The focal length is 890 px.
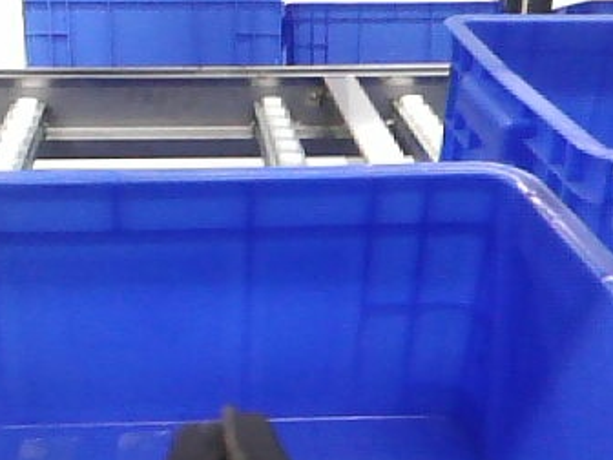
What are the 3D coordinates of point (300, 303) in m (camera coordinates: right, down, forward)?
(-0.003, 0.039, 0.475)

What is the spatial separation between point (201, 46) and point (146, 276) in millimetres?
788

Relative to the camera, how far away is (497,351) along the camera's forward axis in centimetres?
47.0

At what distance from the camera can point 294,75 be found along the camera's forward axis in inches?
38.17

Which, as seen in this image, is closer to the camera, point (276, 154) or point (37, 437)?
point (37, 437)

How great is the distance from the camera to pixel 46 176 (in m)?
0.43

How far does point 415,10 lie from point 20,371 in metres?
1.07

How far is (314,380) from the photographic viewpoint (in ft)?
1.64

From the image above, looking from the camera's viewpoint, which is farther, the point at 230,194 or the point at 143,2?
the point at 143,2

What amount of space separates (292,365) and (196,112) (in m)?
0.62

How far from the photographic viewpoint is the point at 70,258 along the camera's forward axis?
44.5 cm

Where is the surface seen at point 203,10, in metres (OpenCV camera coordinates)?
(-0.137, -0.291, 1.181)

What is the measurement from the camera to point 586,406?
37.9 cm

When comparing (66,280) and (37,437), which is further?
(37,437)

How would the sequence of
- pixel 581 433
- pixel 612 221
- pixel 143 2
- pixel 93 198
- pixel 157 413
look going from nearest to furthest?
1. pixel 581 433
2. pixel 93 198
3. pixel 612 221
4. pixel 157 413
5. pixel 143 2

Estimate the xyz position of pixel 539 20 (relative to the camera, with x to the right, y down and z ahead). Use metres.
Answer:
(0.179, -0.162, 0.724)

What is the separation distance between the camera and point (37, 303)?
0.46 meters

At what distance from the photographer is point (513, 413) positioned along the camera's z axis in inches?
17.71

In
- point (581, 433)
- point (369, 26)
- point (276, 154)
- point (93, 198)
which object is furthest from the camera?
point (369, 26)

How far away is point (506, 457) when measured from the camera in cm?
46.0

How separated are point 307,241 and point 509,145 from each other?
0.589 ft

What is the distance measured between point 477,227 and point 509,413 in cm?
9.4

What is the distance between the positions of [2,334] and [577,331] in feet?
0.93
